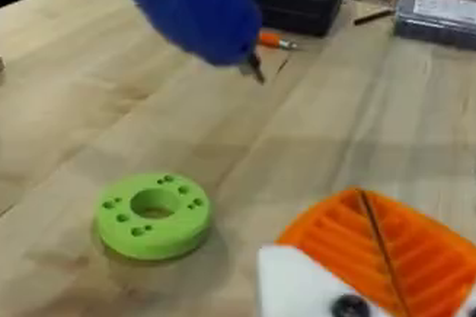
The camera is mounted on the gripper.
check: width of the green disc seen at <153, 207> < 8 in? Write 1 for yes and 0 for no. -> 1
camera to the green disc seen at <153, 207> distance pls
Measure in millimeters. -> Approx. 427 mm.
